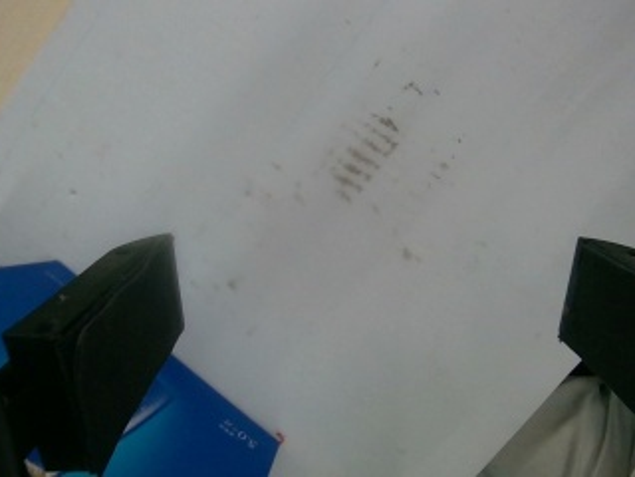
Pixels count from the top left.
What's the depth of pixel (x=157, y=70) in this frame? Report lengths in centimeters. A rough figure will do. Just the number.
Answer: 35
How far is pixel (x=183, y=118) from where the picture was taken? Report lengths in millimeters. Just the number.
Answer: 349
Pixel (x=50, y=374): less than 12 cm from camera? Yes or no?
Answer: yes
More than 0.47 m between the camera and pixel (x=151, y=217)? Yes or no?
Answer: no
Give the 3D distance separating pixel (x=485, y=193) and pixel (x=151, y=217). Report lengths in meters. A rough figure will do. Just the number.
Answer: 0.27
